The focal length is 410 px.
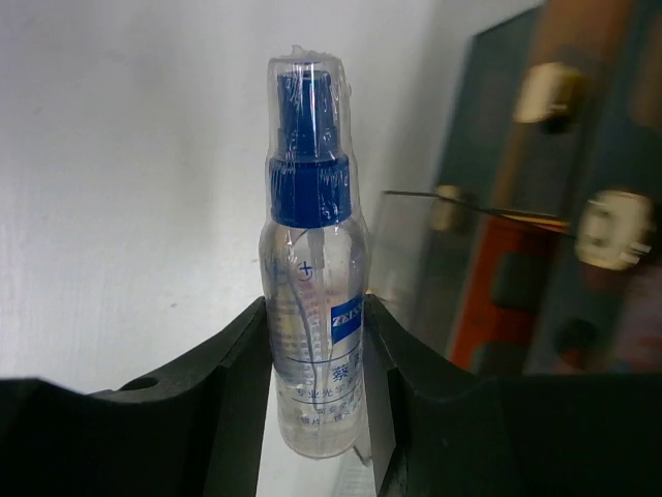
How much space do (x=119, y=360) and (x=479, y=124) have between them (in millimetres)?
349

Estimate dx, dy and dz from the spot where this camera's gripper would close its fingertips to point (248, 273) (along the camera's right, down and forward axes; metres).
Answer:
(-0.064, -0.001, 0.185)

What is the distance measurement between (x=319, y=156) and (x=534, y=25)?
0.960 ft

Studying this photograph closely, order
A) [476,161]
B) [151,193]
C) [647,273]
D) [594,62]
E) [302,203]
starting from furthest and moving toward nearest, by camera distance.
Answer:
[476,161] > [151,193] > [594,62] > [647,273] > [302,203]

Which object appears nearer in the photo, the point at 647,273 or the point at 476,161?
the point at 647,273

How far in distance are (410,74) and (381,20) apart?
1.92 inches

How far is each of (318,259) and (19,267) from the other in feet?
0.883

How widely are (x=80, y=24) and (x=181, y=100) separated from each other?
0.075m

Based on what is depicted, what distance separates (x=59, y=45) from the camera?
0.264 metres

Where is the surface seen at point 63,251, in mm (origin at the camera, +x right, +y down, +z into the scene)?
(-191, 0, 286)

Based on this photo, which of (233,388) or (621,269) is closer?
(233,388)

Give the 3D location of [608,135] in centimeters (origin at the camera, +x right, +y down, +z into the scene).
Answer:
(15.9, -6.7, 23.4)

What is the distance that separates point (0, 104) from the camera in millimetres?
259

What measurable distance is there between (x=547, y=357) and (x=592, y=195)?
0.325ft

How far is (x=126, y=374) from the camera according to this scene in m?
0.317

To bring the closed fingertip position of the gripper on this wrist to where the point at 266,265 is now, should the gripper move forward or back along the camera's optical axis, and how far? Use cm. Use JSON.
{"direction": "back", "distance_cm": 2.9}

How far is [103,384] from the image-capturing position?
1.025ft

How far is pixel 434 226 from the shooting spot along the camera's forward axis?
0.378 meters

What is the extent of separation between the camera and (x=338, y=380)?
5.09 inches

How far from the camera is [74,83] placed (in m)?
0.270

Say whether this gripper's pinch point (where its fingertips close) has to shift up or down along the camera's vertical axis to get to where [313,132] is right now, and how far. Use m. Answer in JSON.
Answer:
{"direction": "up", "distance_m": 0.050}

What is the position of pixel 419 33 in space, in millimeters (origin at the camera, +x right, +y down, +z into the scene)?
(73, -185, 345)

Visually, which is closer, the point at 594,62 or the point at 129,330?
the point at 594,62

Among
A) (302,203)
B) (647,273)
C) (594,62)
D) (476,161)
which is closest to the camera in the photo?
(302,203)

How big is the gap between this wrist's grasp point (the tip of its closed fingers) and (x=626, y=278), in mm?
166

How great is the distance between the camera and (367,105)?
0.342 m

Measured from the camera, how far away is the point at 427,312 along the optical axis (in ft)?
1.188
